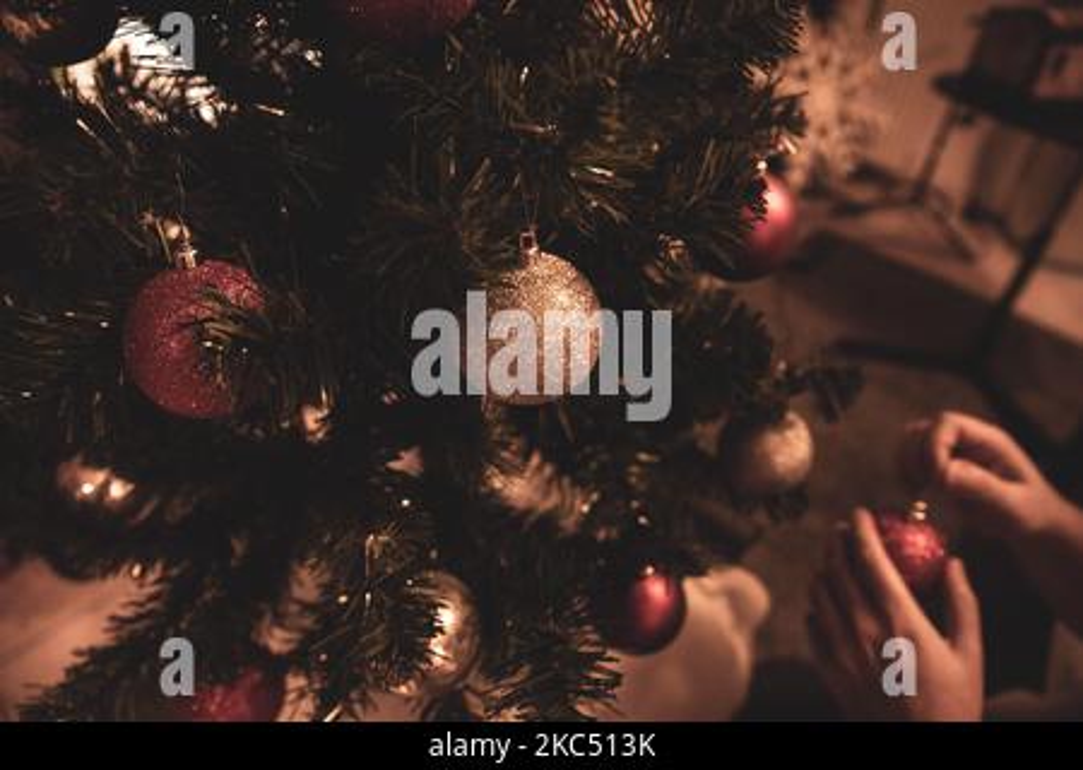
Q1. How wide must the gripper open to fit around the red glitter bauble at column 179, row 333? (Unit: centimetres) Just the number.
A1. 5.9

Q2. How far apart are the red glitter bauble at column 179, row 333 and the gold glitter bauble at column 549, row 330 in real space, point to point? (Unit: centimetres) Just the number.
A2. 14.4

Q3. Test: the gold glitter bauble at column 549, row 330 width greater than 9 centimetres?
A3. No.

